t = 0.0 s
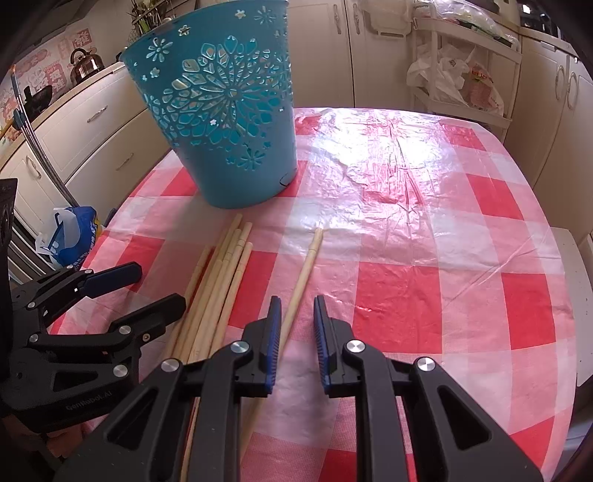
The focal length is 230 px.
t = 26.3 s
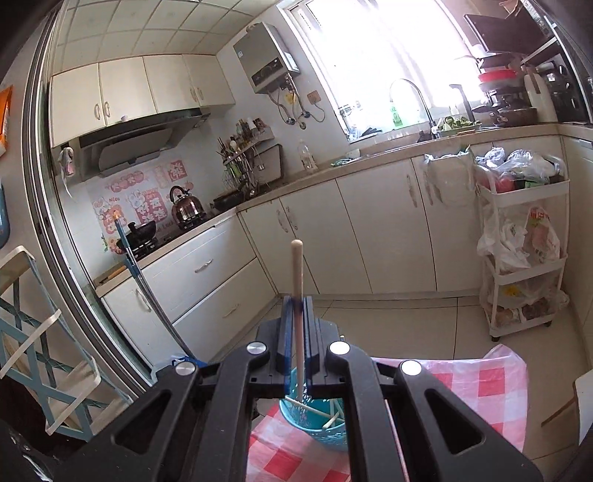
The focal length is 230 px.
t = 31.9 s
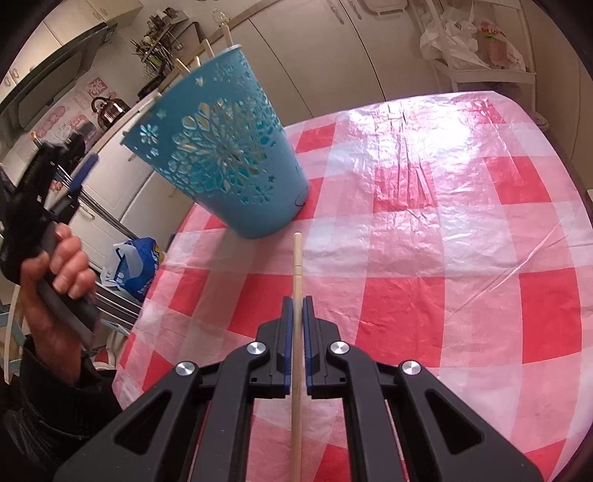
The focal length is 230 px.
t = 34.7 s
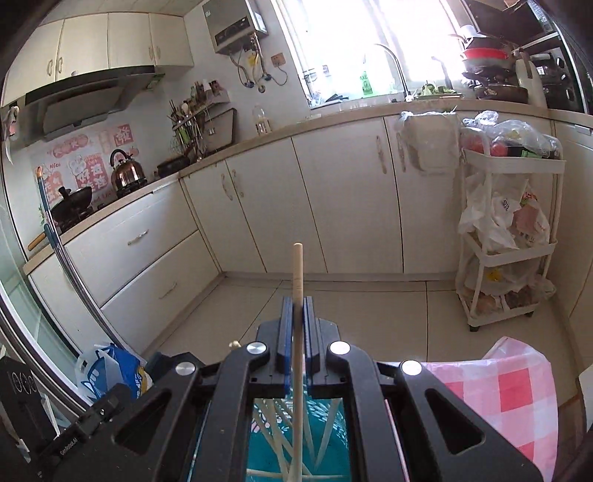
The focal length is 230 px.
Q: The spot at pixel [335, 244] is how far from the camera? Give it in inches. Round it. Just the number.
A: 41
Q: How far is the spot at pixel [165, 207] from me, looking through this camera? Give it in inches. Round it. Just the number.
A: 44
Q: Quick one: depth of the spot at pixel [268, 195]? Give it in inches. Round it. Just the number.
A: 42
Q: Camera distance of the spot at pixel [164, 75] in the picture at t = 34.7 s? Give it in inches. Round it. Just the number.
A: 43
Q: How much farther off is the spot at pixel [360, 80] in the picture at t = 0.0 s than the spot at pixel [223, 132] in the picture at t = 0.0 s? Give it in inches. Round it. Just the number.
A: 24
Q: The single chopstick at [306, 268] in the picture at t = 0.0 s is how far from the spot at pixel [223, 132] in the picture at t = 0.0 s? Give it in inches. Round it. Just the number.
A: 4
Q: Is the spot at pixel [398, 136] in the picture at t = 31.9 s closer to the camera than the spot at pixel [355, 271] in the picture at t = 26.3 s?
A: Yes.
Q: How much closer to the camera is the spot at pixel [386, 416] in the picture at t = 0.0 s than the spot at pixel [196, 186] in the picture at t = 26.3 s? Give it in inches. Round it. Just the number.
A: 70
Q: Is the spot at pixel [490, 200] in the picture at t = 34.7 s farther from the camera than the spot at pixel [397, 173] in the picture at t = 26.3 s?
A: No.
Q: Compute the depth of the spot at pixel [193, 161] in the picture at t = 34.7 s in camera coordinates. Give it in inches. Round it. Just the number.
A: 55
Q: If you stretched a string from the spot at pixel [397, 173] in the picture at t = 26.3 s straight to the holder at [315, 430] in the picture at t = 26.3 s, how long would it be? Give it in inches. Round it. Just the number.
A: 37
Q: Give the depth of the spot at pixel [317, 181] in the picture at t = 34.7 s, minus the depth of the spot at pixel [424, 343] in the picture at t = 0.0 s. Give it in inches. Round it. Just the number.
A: 32
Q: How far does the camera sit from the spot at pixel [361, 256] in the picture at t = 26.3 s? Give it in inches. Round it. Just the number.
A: 47
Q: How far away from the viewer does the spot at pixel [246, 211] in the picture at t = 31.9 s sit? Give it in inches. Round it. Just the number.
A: 8
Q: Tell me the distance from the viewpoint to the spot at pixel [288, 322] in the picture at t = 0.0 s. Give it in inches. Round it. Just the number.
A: 5
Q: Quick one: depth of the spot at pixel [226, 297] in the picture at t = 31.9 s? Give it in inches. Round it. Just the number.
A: 8
